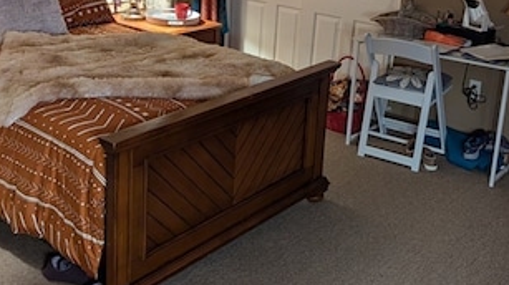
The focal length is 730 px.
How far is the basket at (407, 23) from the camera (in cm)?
457.8
